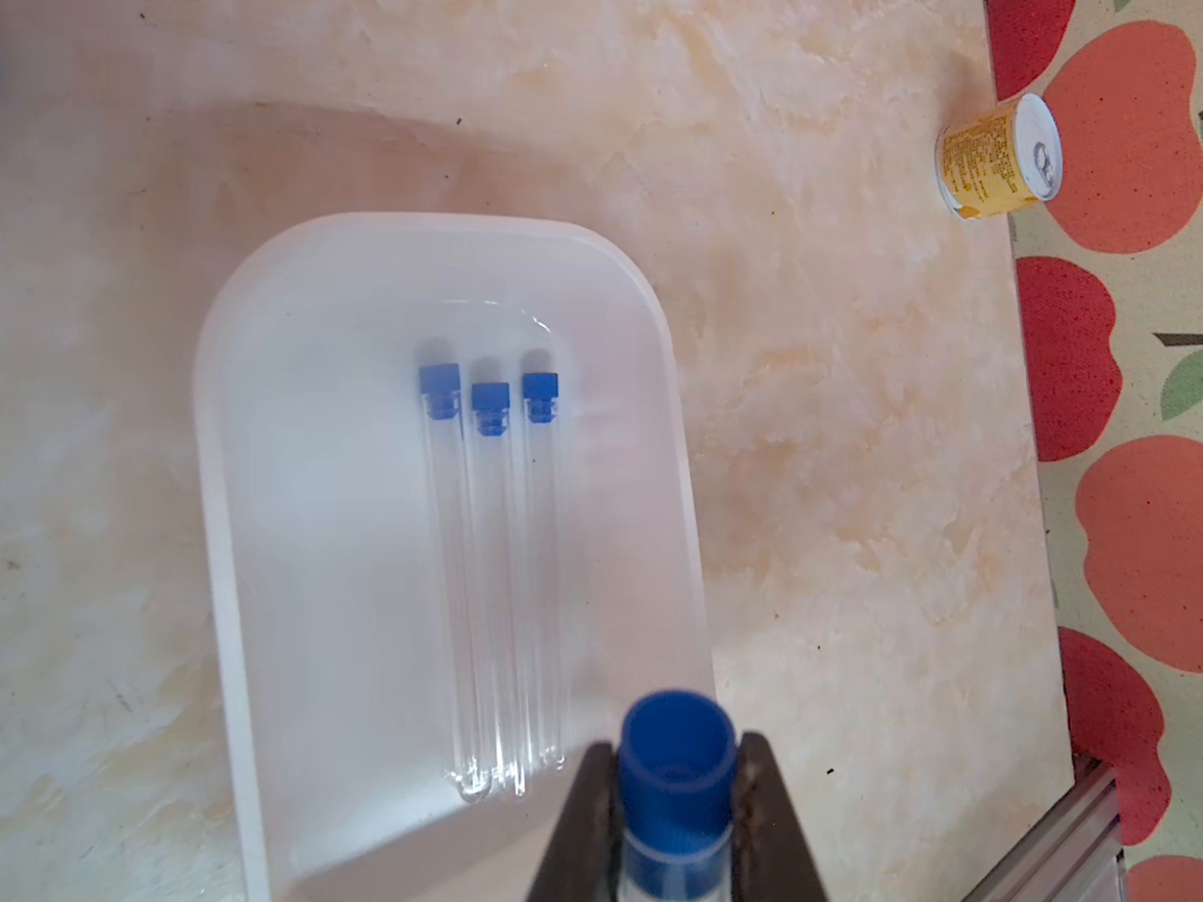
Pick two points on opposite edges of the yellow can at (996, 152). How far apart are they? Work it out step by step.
Actual size ≈ 7.0 cm
Opposite edges: (984, 115), (1015, 209)
Apparent size = √((1015 - 984)² + (209 - 115)²) = 99 px
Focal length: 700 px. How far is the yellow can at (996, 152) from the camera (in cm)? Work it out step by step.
Depth = focal length × actual size / apparent size = 700 × 7.0 / 99 = 49.5 cm
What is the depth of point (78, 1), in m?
0.227
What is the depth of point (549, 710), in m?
0.304
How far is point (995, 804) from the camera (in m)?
0.524
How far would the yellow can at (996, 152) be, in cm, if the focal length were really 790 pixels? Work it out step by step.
Depth = focal length × actual size / apparent size = 790 × 7.0 / 99 = 55.9 cm
